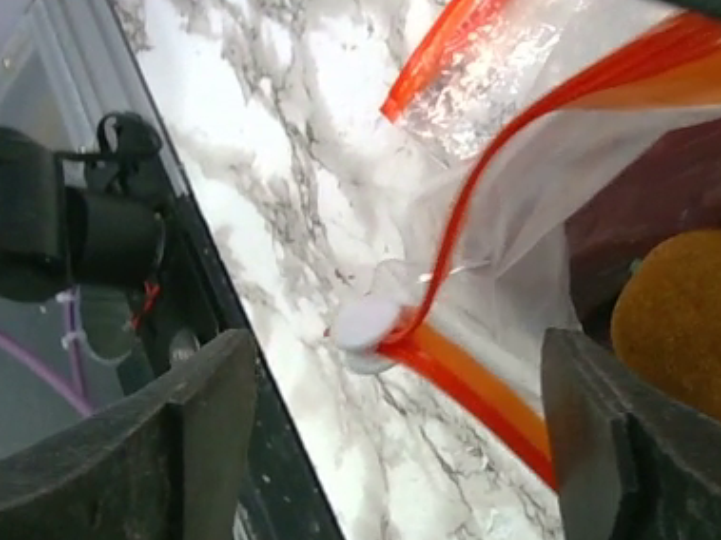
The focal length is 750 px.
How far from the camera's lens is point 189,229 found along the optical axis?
1.648ft

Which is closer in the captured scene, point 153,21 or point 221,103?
point 221,103

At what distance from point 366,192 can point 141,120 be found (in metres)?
0.216

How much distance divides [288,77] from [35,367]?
0.318 meters

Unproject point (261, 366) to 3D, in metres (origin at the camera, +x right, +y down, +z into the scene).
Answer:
(-0.057, 0.056, 0.452)

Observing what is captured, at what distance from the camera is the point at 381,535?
386mm

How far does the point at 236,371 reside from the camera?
13.0 centimetres

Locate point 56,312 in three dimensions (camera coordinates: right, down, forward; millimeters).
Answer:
(-231, 32, 596)

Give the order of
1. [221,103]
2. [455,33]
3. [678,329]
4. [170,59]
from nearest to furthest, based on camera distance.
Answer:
[678,329] < [455,33] < [221,103] < [170,59]

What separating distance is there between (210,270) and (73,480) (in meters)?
0.413

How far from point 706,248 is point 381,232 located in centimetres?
23.6

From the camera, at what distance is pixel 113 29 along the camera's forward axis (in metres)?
0.585

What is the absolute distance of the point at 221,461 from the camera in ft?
0.391

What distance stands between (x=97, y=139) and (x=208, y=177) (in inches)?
4.28

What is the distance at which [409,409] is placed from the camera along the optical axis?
1.246 feet

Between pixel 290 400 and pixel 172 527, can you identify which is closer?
pixel 172 527

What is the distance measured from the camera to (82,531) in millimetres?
73

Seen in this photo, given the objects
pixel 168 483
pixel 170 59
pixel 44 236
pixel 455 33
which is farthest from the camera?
pixel 170 59

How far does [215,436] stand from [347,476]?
0.301 meters

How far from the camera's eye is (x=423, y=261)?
0.374m

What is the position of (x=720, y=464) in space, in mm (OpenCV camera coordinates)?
(38, 21, 76)

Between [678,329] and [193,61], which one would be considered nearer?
[678,329]

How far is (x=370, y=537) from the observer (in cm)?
39.1
